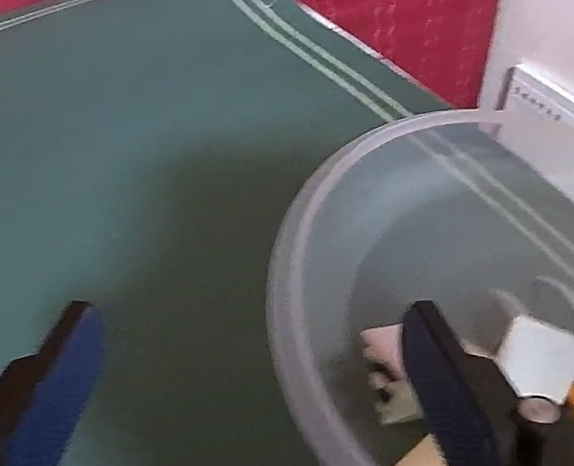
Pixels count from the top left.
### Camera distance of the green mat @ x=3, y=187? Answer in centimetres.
~24.4 cm

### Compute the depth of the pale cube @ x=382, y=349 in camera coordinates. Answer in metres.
~0.182 m

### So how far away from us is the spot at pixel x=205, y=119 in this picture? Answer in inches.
~11.5 in

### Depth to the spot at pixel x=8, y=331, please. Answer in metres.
~0.189 m

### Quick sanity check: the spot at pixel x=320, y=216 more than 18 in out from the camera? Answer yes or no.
no

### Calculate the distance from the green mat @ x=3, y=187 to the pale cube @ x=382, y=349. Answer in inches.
~8.1 in

